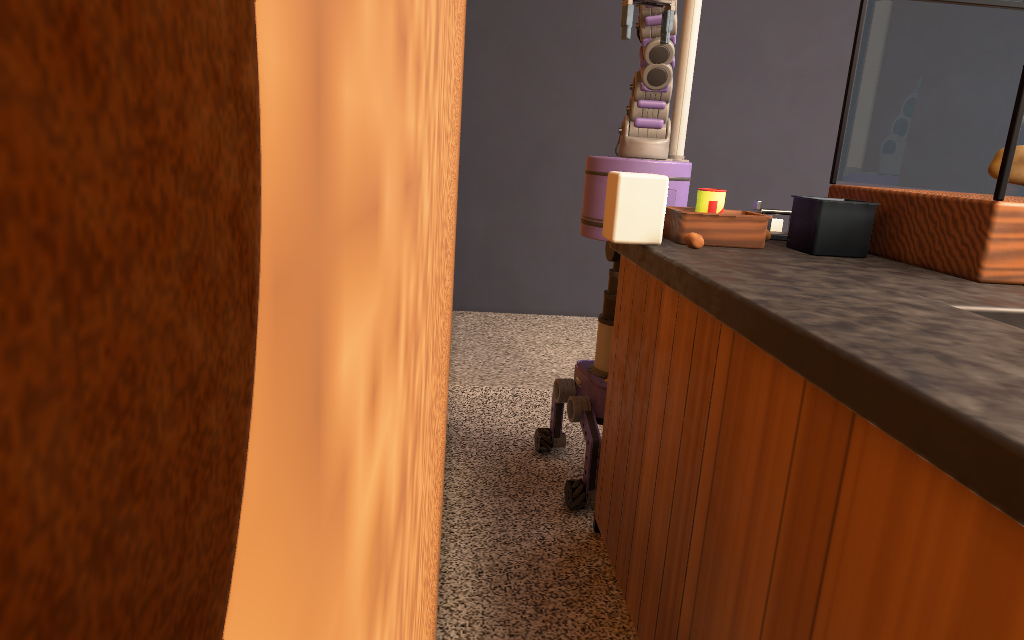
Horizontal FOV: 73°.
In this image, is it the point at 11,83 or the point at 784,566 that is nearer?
the point at 11,83

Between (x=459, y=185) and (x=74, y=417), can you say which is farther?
(x=459, y=185)

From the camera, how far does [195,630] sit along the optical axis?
586mm

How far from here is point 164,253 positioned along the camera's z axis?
0.489m

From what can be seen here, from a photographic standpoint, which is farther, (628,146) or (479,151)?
(479,151)

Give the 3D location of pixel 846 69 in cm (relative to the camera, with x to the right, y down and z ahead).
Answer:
(227.4, -170.3, 469.5)

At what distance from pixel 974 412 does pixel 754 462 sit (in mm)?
470

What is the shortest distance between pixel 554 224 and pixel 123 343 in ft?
14.634

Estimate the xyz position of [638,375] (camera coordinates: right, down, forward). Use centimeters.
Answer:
(31.4, 13.8, 171.3)

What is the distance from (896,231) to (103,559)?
1.679 meters

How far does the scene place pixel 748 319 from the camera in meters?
1.020

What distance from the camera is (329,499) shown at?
0.032 m

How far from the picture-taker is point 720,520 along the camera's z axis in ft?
3.821

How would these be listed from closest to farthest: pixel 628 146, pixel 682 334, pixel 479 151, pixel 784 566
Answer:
pixel 784 566
pixel 682 334
pixel 628 146
pixel 479 151

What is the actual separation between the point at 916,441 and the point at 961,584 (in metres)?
0.129

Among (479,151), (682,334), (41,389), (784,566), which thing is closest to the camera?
(41,389)

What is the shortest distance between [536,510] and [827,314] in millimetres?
1478

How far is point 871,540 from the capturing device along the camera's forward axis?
752 millimetres

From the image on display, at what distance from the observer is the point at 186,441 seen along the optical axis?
0.546 m

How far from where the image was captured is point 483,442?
274.5 cm

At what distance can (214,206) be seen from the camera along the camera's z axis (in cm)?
58.5

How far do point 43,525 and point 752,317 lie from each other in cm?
88.7

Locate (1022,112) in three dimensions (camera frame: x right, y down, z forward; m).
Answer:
(0.938, -0.381, 1.269)
